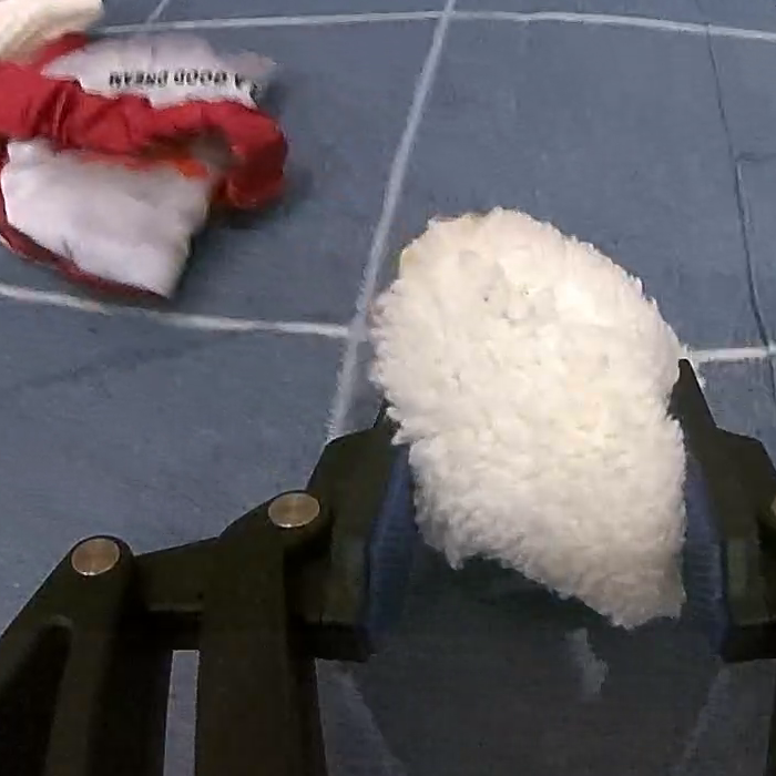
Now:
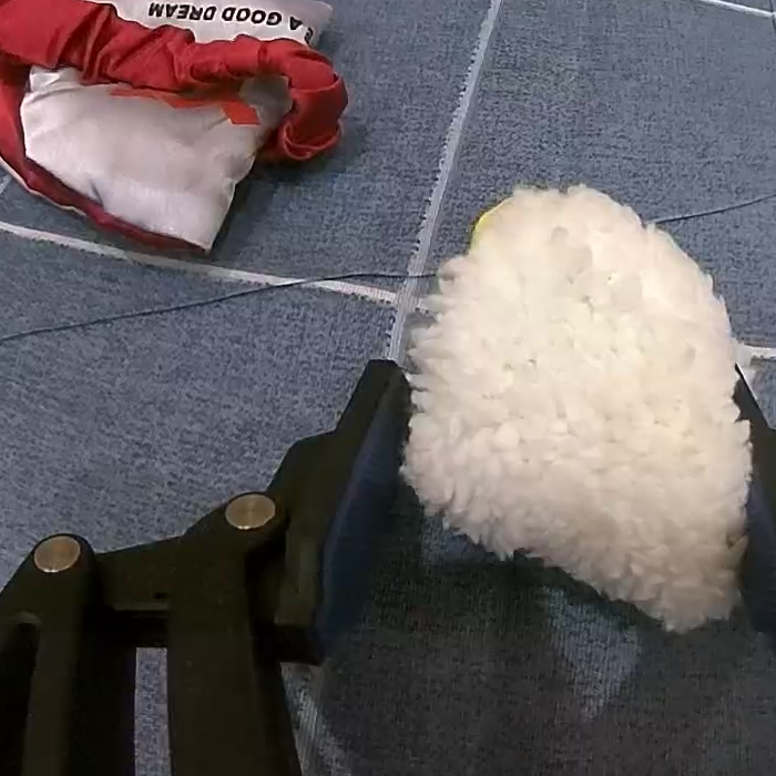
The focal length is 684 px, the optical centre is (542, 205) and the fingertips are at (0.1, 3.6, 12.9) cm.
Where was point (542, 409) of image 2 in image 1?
[469, 421]
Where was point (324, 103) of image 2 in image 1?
[264, 155]
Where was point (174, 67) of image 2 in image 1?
[131, 131]
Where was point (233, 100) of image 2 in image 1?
[184, 158]
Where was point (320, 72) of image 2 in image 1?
[261, 127]
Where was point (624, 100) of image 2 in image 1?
[562, 126]
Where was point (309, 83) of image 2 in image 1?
[249, 138]
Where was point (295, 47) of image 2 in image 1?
[236, 105]
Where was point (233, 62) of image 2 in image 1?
[181, 124]
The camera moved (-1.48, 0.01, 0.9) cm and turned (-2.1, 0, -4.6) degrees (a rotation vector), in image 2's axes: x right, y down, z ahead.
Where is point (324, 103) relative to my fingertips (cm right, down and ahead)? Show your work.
Same point in image 1: (264, 155)
Lens distortion: too large to triangulate
Estimated depth ~ 14.6 cm
Right of the camera ~ -4.9 cm
Down from the camera ~ -2.3 cm
From the fingertips = (right, down, depth) - fingertips = (-4.9, -2.3, 14.6) - (0.1, 3.6, 12.9) = (-5.0, -5.9, 1.7) cm
Would the fingertips close on that exact spot? no
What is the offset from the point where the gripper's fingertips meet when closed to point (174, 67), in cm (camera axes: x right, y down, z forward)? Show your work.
Same point in image 1: (131, 131)
Lens distortion: too large to triangulate
Estimated depth ~ 14.0 cm
Right of the camera ~ -8.5 cm
Down from the camera ~ -3.2 cm
From the fingertips = (right, down, depth) - fingertips = (-8.5, -3.2, 14.0) - (0.1, 3.6, 12.9) = (-8.6, -6.8, 1.1) cm
Would the fingertips close on that exact spot? no
